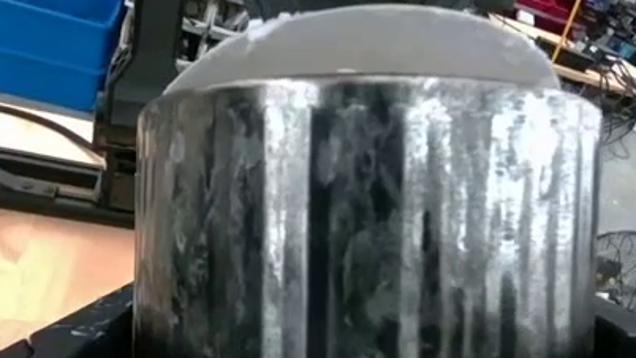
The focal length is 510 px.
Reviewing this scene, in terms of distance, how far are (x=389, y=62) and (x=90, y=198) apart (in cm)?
49.5

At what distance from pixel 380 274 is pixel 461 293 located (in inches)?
0.41

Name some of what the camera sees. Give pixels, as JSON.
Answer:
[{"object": "glass candle jar", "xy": [366, 236]}]

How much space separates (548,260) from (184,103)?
0.053 metres

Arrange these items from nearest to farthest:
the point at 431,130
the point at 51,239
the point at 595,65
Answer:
the point at 431,130, the point at 51,239, the point at 595,65

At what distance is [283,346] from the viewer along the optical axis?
63mm

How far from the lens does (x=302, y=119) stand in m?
0.063

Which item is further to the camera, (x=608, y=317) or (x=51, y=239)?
(x=51, y=239)

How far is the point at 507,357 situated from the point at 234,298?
0.116 feet

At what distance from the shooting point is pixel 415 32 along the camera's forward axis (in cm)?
7.7

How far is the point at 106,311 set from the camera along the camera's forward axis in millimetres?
83

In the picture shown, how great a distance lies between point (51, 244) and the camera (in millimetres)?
464

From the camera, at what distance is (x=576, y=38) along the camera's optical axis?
300.6cm

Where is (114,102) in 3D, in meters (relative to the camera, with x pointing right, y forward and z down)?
(-0.170, 0.424, -0.064)

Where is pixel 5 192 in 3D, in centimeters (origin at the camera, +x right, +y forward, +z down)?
(-29.7, 46.9, 1.3)

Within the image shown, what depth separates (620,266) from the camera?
1701mm

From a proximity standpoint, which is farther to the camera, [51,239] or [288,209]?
[51,239]

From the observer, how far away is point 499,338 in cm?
6.5
